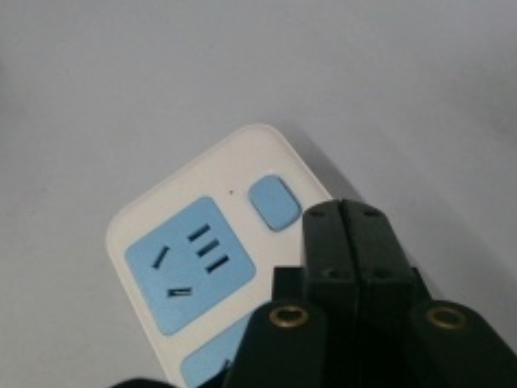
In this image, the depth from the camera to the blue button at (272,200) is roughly 15.0 centimeters.
